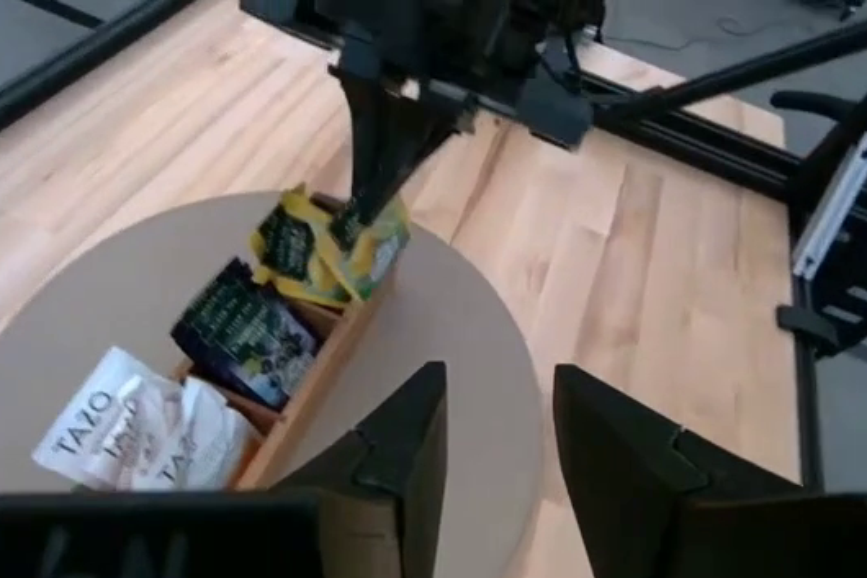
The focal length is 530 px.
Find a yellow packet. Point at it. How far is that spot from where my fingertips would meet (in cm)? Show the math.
Where the fingertips would meet: at (503, 392), depth ≈ 11.0 cm
Yellow packet: at (295, 270), depth ≈ 35.3 cm
Forward = object depth - fingertip depth = 35.3 - 11.0 = 24.3 cm
Right of the fingertips ≈ -11.6 cm
Down from the fingertips ≈ -3.8 cm
Straight-line distance = sqrt(forward^2 + right^2 + down^2) = sqrt(24.3^2 + (-11.6)^2 + (-3.8)^2) = 27.2 cm
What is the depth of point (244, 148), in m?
0.495
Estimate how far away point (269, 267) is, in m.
0.344
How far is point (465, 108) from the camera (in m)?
0.253
